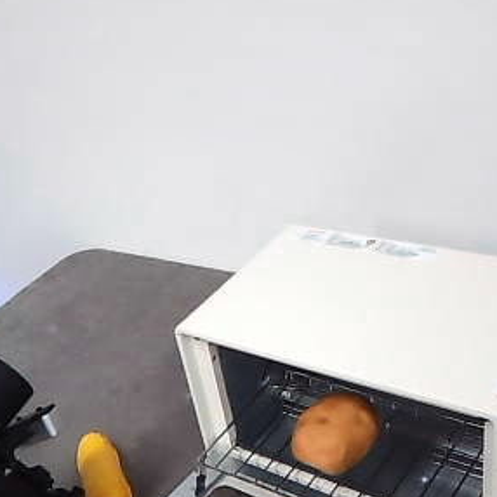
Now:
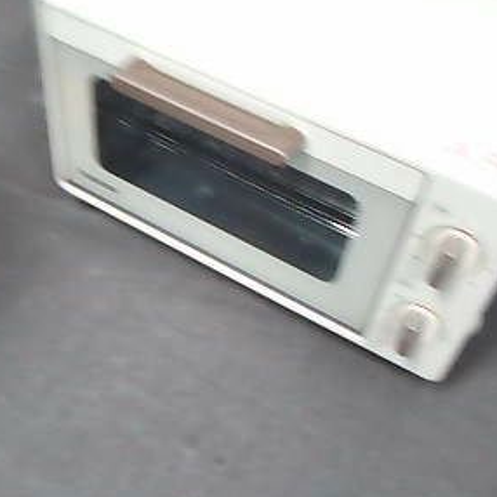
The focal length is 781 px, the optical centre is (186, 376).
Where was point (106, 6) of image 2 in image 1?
[226, 331]
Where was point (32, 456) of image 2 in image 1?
out of view
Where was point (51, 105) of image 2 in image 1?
[196, 402]
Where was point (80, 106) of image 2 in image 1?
[218, 401]
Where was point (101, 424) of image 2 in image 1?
out of view
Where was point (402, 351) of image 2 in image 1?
out of view
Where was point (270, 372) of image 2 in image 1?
out of view
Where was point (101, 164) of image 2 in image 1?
[240, 441]
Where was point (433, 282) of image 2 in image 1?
out of view
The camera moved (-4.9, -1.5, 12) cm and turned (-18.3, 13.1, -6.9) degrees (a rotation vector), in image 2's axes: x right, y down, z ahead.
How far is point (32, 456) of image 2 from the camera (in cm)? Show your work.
In image 1: out of view, so can't triangulate
Depth by eye ~ 56.6 cm
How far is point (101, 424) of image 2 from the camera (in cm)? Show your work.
In image 1: out of view, so can't triangulate
Depth by eye ~ 58.4 cm
